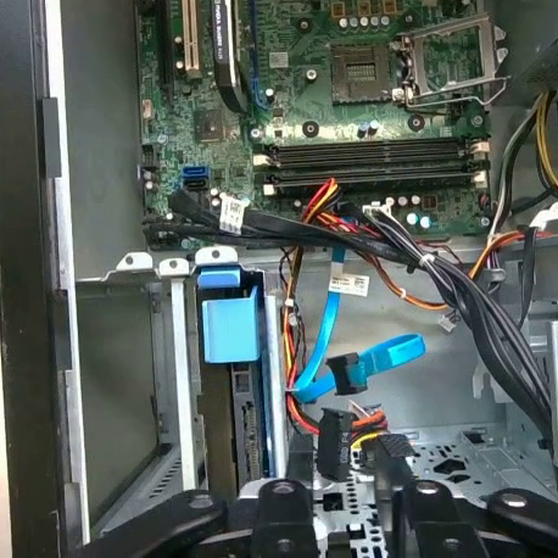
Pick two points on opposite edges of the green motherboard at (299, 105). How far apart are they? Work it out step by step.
Real span ~ 24.2 cm
Edges: (141, 105), (483, 105)
Apparent span = 483 - 141 = 342 px
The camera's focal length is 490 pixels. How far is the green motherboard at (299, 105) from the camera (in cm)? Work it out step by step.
Distance from the camera = focal length * real span / apparent span = 490 * 24.2 / 342 = 34.7 cm
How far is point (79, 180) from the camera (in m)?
0.246
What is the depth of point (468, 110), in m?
0.342
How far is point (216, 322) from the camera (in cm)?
20.2
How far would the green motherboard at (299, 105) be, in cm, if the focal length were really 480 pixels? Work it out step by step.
Distance from the camera = focal length * real span / apparent span = 480 * 24.2 / 342 = 34.0 cm
